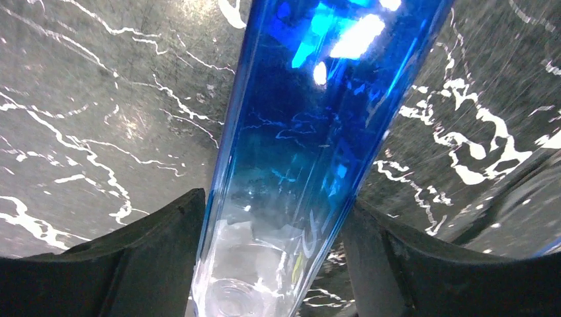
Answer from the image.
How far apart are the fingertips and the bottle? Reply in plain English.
Straight-line range from the fingertips to the bottle: 2.9 cm.
